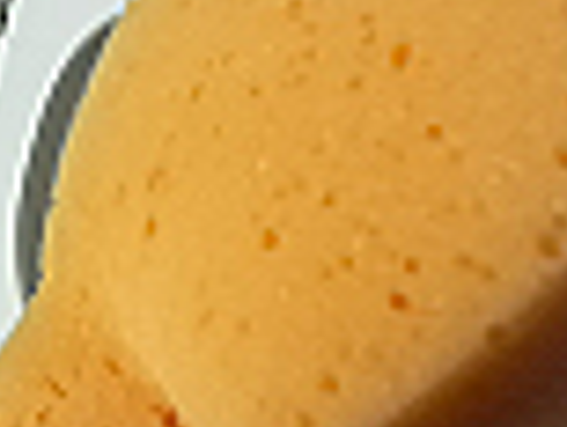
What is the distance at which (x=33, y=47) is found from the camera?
0.394 meters

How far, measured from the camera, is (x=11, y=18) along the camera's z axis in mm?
405

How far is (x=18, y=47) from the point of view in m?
0.401

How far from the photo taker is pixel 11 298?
15.33 inches
